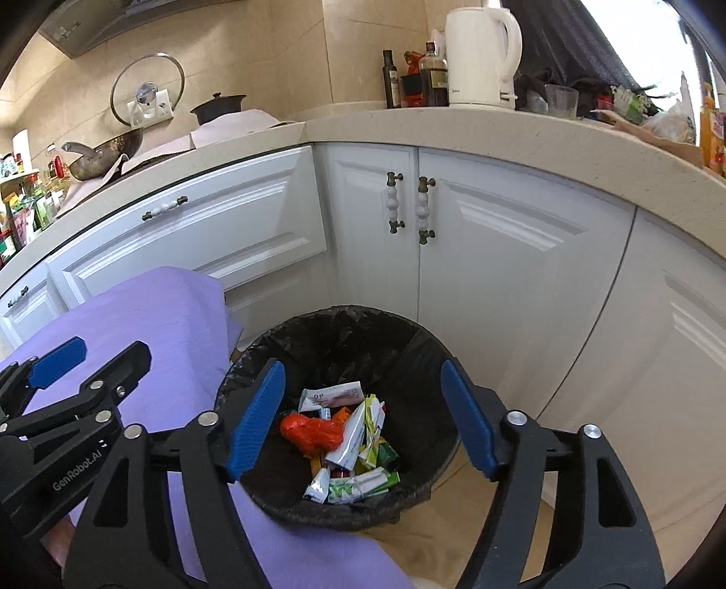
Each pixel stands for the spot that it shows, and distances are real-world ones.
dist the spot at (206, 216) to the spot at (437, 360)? approx 59.0 cm
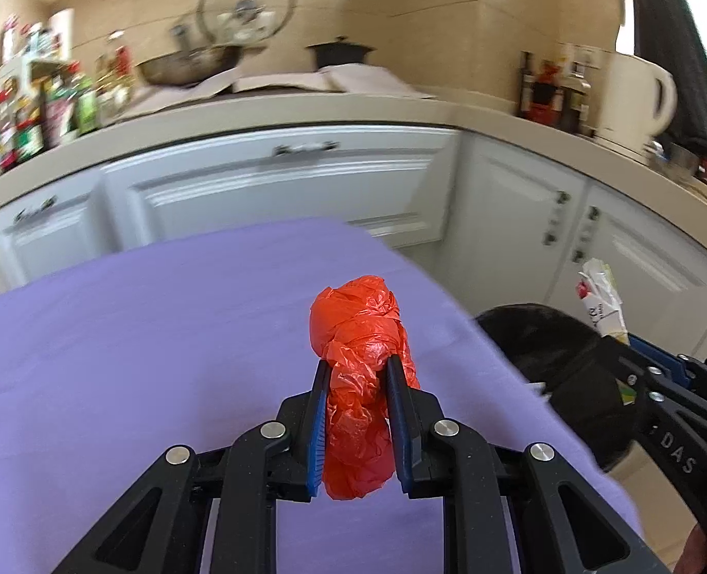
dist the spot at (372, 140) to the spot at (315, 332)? approx 57.4 cm
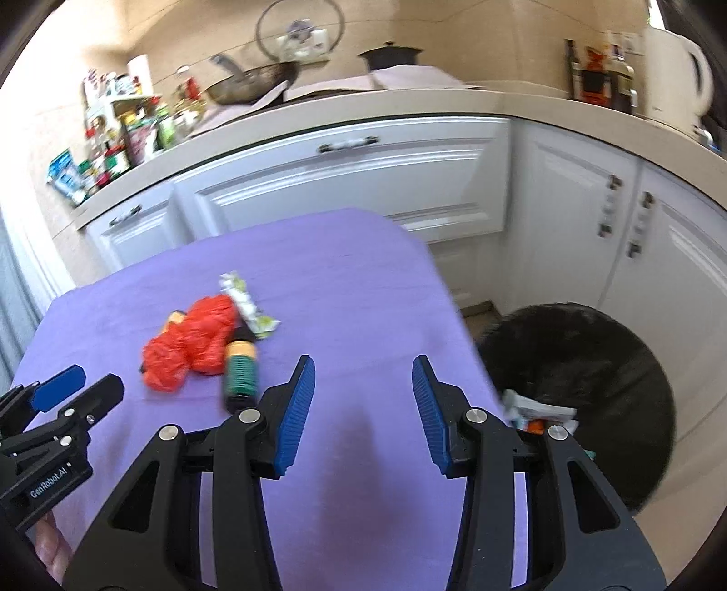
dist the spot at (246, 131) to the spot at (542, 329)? approx 62.3 cm
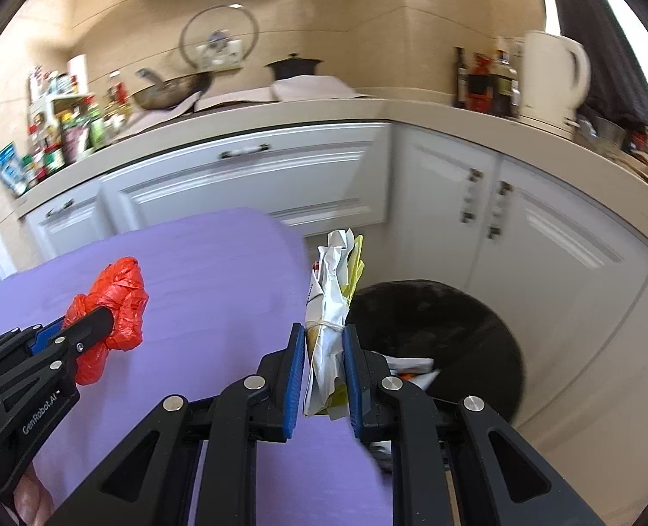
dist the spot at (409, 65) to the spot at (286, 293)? approx 82.8 cm
